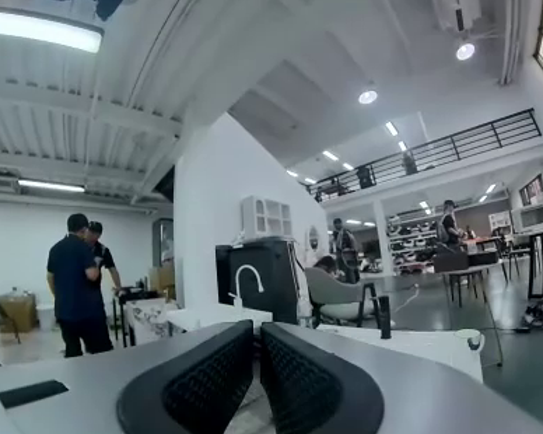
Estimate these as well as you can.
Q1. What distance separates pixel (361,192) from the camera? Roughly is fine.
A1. I'd say 6.0 meters.

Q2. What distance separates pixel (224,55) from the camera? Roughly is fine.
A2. I'd say 1.5 meters.

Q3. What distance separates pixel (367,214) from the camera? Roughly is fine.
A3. I'd say 6.2 meters.

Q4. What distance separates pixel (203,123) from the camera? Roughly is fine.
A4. I'd say 2.0 meters.

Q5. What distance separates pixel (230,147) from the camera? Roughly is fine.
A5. I'd say 3.3 meters.

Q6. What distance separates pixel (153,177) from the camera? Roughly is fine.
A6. I'd say 3.0 meters.

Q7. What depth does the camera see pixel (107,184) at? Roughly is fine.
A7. It's about 3.5 meters away.

